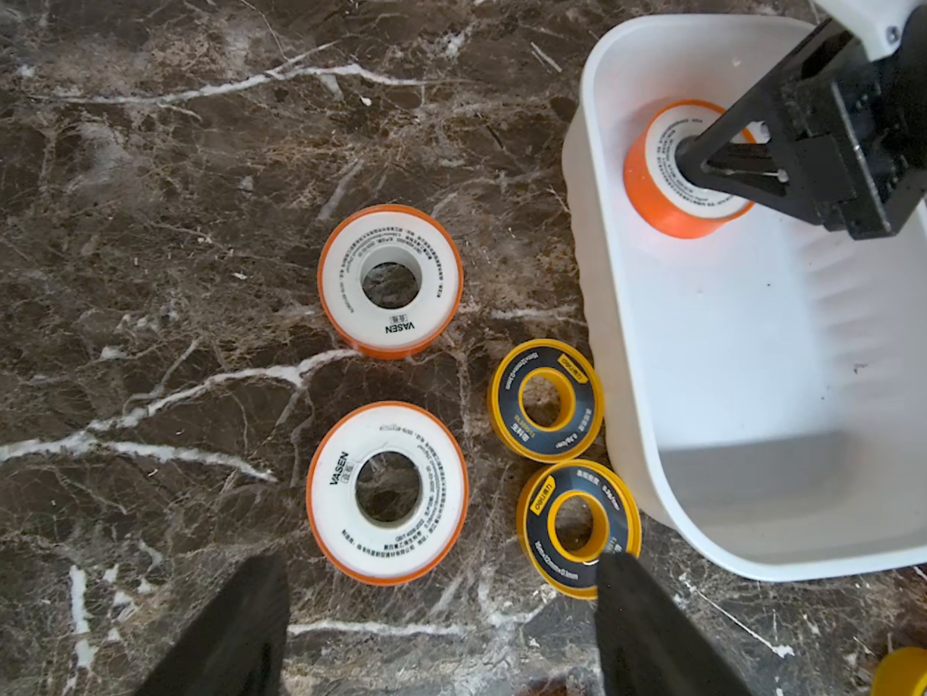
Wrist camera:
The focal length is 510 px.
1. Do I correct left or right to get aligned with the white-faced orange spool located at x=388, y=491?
left
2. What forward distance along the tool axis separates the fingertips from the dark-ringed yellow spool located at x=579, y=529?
111 mm
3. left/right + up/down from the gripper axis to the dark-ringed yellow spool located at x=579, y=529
70 mm to the right and 124 mm down
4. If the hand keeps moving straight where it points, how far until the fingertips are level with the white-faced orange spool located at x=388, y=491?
117 mm
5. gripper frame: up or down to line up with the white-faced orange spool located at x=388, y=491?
down
